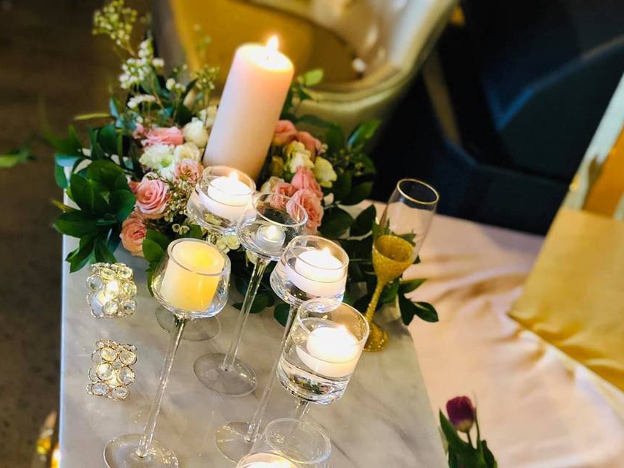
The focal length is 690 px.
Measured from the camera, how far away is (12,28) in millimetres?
3002

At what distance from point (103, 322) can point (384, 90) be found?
1.35 meters

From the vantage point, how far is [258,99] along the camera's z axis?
1024 millimetres

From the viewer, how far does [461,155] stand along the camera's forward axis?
1.92 m

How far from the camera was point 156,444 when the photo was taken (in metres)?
0.76

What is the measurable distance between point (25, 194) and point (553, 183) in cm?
154

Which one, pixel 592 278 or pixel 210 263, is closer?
pixel 210 263

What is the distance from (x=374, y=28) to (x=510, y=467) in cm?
159

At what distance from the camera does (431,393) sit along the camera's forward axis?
4.12 ft

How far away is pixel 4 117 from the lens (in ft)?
7.82

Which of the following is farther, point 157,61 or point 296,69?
point 296,69

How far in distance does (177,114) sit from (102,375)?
0.52 metres

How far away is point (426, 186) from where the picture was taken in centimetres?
104

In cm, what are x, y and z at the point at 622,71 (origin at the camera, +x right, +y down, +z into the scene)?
(78, -41, 173)

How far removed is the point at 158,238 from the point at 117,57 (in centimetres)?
224

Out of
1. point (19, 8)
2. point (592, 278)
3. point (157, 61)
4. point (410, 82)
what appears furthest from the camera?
point (19, 8)

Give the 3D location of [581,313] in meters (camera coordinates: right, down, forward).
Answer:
(0.56, 0.17, 1.44)

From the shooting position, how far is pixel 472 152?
76.0 inches

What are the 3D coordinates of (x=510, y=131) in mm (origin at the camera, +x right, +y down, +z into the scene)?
(537, -277, 1857)

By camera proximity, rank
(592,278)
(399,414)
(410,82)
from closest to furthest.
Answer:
(399,414) → (592,278) → (410,82)

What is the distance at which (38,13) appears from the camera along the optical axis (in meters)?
3.24

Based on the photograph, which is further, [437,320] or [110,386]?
[437,320]

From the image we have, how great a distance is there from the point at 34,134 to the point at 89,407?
180 cm
